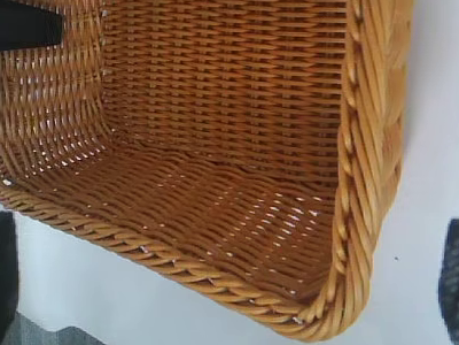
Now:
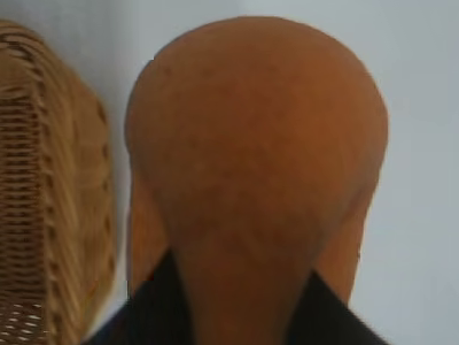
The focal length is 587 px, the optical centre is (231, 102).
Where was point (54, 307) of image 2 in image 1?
[347, 204]
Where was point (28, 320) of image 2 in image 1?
[292, 213]
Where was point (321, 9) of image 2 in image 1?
out of view
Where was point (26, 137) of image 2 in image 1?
[307, 11]
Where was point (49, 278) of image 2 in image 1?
[345, 168]
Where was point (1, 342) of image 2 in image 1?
[265, 230]
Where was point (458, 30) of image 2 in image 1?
out of view
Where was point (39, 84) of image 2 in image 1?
out of view
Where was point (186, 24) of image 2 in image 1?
out of view
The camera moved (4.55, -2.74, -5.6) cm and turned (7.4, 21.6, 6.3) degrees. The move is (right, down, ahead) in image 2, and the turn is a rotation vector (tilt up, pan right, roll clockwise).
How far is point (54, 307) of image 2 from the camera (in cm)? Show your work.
Same point in image 1: (347, 204)
Lens distortion: small
Without the rotation = (347, 204) rotated by (-7.4, -21.6, -6.3) degrees = (138, 283)
Shift in x = 138 - 54 = 84 px
Pixels from centre = 138 - 231 = -93 px
Depth = (focal length × move right - pixels from centre × move ahead) / shift = (587 × 4.55 - (-93) × (-5.6)) / 84 = (2670.85 - 520.8) / 84 = 2150.05 / 84 = 25.6 cm
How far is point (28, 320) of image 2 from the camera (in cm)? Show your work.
Same point in image 1: (292, 213)
Lens distortion: small
Without the rotation = (292, 213) rotated by (-7.4, -21.6, -6.3) degrees = (82, 304)
Shift in x = 82 - 28 = 54 px
Pixels from centre = 82 - 231 = -149 px
Depth = (focal length × move right - pixels from centre × move ahead) / shift = (587 × 4.55 - (-149) × (-5.6)) / 54 = (2670.85 - 834.4) / 54 = 1836.45 / 54 = 34.0 cm
